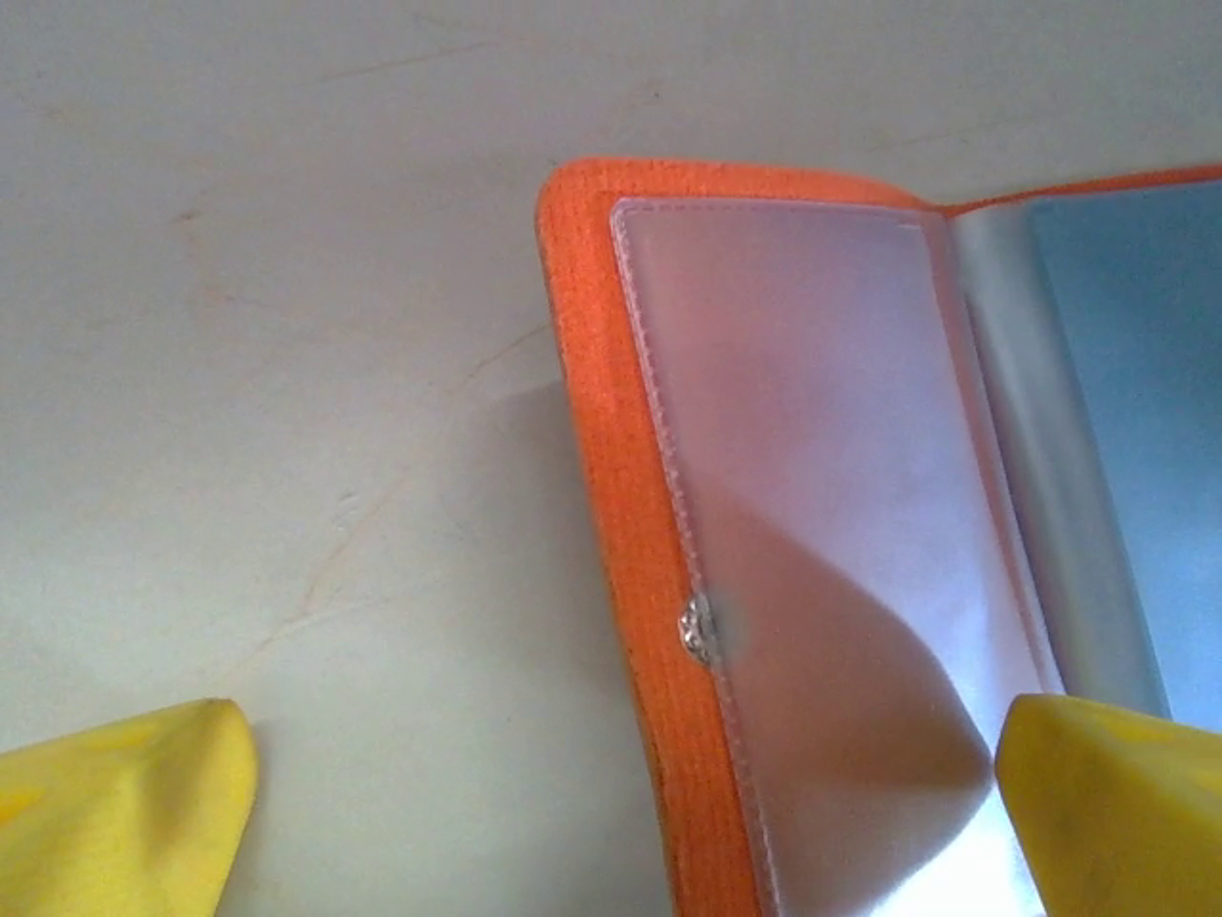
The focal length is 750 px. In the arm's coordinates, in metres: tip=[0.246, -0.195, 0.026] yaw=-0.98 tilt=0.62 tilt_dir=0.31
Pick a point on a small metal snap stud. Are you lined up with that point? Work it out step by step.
Small metal snap stud: at (697, 625)
Going straight down, the gripper lands at: (624, 737)
Error right in the image ≈ 0.004 m
Error up in the image ≈ 0.014 m
Image right, in the arm's axes = (cos(yaw), sin(yaw)) = (cos(-0.98), sin(-0.98)) = (0.557, -0.830)
Image up, in the arm's axes = (-sin(yaw), cos(yaw)) = (0.830, 0.557)
Move = error right × image right + error up × image up = 0.004 × (0.557, -0.830) + 0.014 × (0.830, 0.557) = (0.014, 0.004) m
New position = tip + move = (0.246, -0.195) + (0.014, 0.004) = (0.260, -0.191) m
Distance to move = √(0.014² + 0.004²) = 0.015 m
Lined up (within 0.02 m)? 0.015 < 0.02, so yes
